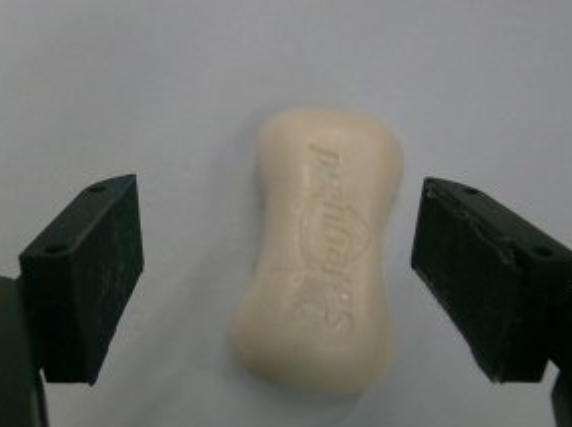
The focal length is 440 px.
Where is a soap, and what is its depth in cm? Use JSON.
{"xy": [322, 247], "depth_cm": 13.1}
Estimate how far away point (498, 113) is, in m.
0.181
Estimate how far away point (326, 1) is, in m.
0.188
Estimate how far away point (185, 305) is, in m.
0.157
